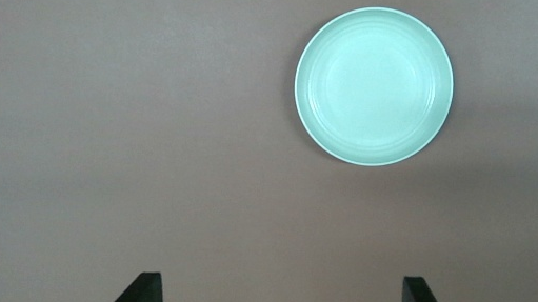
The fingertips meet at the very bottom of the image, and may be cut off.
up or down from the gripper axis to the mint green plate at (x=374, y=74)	up
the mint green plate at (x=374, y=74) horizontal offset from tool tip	0.095 m to the right
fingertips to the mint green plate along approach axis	0.381 m
